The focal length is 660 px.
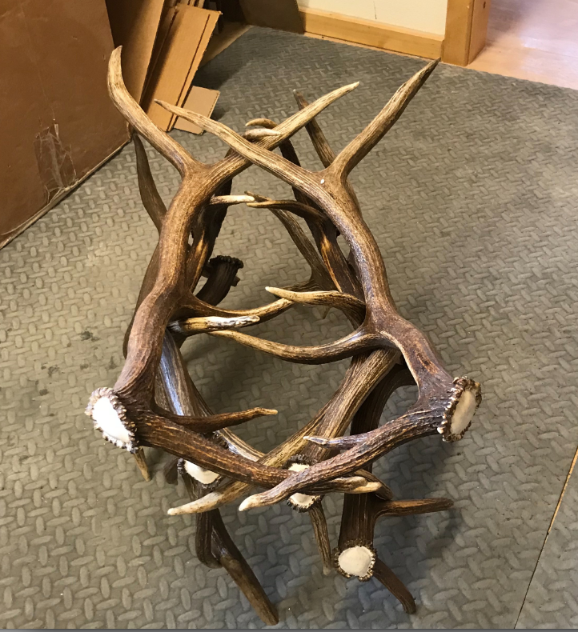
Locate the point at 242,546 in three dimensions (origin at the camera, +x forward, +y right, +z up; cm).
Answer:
(108, -8, -38)

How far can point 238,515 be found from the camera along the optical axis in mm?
1109

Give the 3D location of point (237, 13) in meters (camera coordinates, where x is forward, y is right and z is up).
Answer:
(2.28, -0.18, 1.05)

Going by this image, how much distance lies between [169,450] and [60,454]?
0.56m

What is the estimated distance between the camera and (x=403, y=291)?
1448 mm

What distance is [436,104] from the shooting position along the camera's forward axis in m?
1.93

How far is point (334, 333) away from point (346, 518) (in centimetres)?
57

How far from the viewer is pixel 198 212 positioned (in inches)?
39.9

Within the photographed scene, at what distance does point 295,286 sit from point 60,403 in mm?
504

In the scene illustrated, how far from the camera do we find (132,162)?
180 centimetres

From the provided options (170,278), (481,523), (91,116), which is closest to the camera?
(170,278)

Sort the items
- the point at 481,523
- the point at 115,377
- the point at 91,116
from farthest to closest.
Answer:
1. the point at 91,116
2. the point at 115,377
3. the point at 481,523

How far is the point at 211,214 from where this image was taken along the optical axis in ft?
3.51

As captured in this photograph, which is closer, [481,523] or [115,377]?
[481,523]

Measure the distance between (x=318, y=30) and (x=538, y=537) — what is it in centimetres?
177

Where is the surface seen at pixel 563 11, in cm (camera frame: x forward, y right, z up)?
(224, 93, 104)

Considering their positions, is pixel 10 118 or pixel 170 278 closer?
pixel 170 278

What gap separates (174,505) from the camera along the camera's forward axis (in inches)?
44.3

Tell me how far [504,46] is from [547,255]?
3.16ft

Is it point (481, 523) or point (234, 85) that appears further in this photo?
point (234, 85)

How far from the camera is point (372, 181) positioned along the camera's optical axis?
171 centimetres

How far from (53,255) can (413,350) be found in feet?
3.45

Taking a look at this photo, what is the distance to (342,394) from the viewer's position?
33.7 inches
